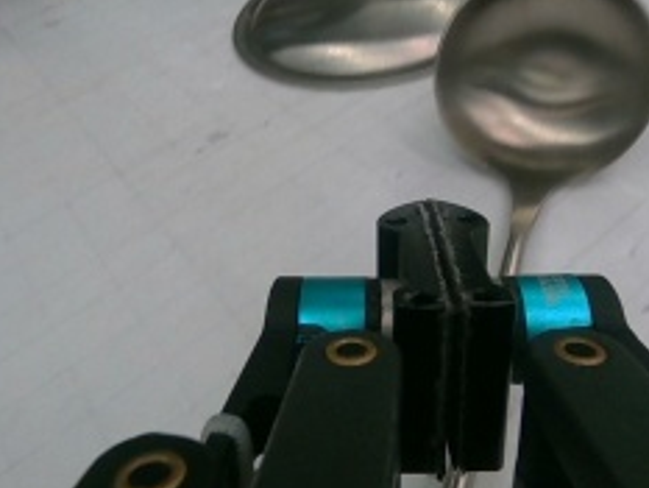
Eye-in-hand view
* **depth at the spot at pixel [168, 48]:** 32.0 centimeters
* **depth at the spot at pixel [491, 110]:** 19.5 centimeters
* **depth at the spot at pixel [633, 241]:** 17.6 centimeters
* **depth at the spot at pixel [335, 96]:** 25.9 centimeters
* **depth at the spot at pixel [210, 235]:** 21.7 centimeters
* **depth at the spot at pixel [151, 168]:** 25.2 centimeters
